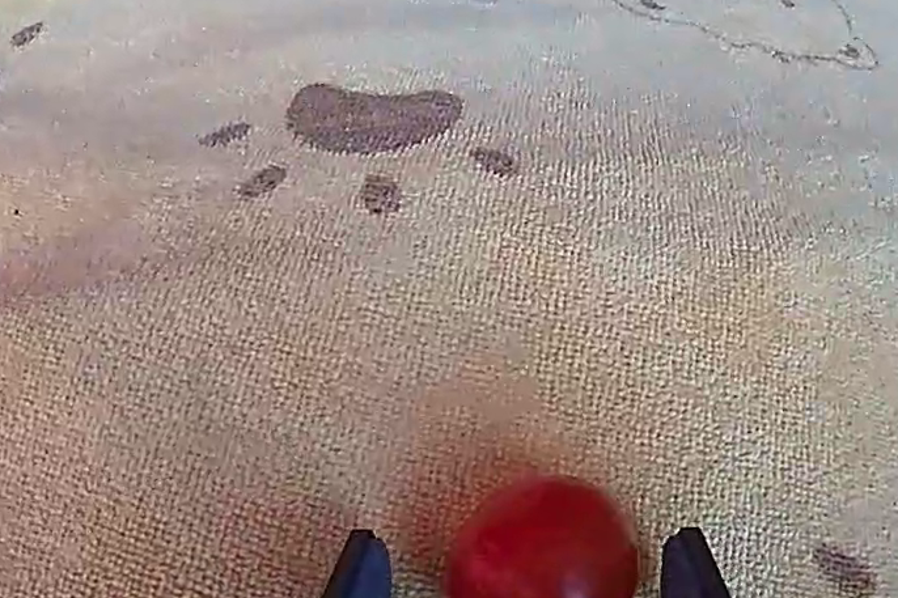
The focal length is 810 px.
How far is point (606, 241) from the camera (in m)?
0.166
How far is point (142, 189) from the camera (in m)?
0.164
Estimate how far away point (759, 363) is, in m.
0.159
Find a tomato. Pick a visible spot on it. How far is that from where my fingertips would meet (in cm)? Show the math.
Where the fingertips would meet: pixel (523, 554), depth ~ 13.1 cm
Tomato: pixel (543, 569), depth ~ 10.9 cm
Forward = object depth - fingertip depth = 10.9 - 13.1 = -2.2 cm
Right of the fingertips ~ 0.3 cm
Down from the fingertips ~ -0.3 cm
Distance = sqrt(forward**2 + right**2 + down**2) = sqrt((-2.2)**2 + 0.3**2 + (-0.3)**2) = 2.2 cm
